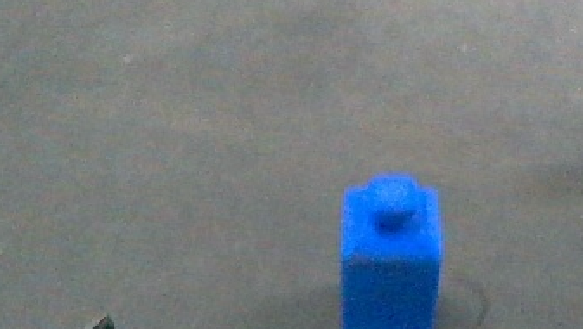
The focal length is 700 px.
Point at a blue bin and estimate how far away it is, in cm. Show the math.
Location: (390, 215)
Opposite edges: (341, 263), (440, 263)
Apparent size = 440 - 341 = 99 px
Physical size: about 4.5 cm
Depth = focal length * physical size / apparent size = 700 * 4.5 / 99 = 31.8 cm
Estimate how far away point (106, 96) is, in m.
0.549
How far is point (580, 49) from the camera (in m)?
0.597
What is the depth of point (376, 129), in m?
0.509
